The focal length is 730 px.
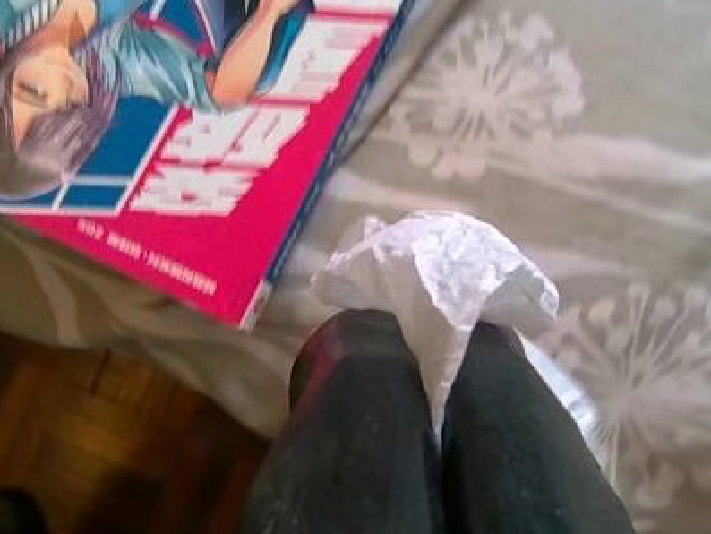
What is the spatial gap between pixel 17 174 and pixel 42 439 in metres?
0.630

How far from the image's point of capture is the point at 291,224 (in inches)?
9.00

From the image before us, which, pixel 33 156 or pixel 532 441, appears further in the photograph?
pixel 33 156

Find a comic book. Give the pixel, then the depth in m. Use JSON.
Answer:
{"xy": [163, 34], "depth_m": 0.231}

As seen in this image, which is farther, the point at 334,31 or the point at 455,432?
the point at 334,31

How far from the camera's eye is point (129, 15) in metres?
0.231

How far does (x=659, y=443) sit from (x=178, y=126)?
188 millimetres

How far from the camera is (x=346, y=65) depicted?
0.230 meters

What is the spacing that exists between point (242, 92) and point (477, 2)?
0.270 ft

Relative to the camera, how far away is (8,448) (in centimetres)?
78.1

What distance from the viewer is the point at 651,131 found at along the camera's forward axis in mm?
235

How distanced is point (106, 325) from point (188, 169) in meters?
0.079

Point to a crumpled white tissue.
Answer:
(439, 273)

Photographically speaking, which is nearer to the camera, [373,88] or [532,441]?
[532,441]

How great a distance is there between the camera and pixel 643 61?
9.30 inches

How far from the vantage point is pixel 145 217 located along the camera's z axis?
0.230 meters

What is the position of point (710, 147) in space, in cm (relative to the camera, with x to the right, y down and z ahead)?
(11.6, -3.9, 23.4)

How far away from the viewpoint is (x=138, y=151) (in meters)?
0.230

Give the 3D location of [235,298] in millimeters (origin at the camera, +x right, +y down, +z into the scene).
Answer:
(-38, 10, 228)
